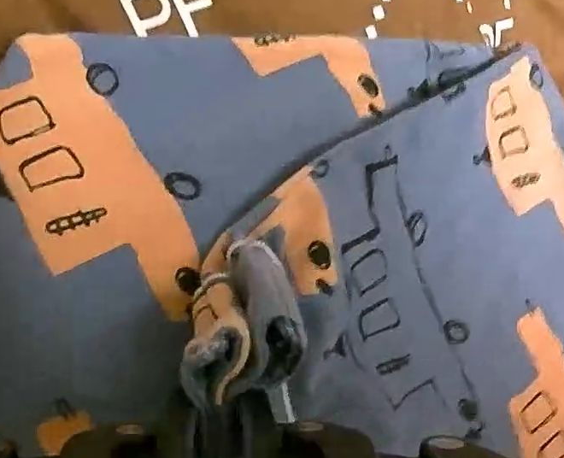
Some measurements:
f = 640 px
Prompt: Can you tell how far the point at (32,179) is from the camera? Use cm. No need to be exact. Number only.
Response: 15

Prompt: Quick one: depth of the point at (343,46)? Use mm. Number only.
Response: 214

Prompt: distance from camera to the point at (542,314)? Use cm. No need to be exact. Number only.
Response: 23

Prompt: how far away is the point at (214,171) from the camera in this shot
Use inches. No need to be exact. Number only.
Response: 7

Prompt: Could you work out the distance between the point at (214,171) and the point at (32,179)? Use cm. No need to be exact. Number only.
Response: 5

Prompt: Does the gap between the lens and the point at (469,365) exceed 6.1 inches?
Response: Yes.

